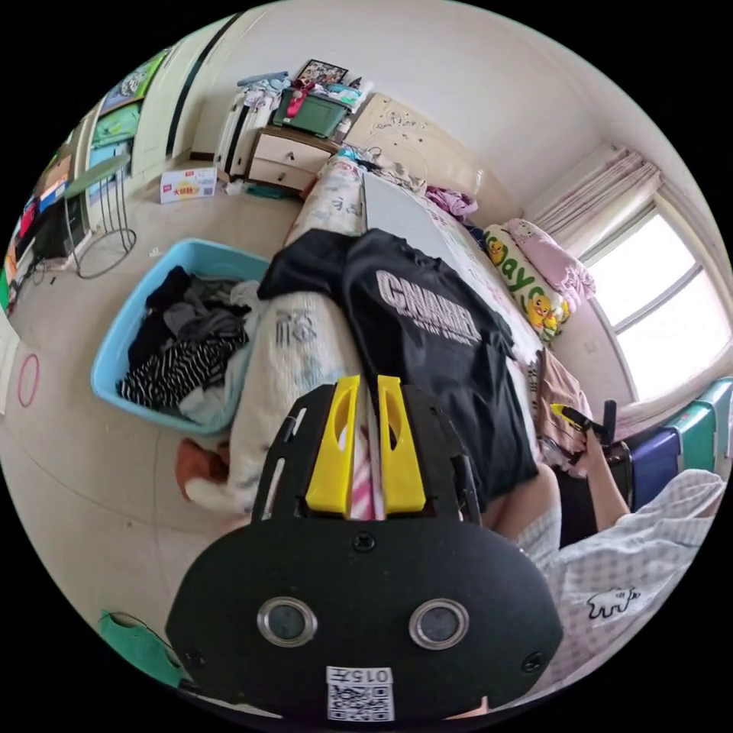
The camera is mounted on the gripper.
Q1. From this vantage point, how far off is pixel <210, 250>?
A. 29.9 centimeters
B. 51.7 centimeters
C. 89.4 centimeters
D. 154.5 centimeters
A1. B

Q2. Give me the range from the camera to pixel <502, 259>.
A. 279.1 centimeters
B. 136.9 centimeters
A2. B

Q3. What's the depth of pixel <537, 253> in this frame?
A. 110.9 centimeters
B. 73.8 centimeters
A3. A

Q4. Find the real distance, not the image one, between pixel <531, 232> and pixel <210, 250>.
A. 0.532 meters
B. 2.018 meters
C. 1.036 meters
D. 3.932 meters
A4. B

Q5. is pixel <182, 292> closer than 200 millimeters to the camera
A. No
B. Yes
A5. A

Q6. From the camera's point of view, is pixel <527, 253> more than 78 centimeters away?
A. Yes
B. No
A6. A

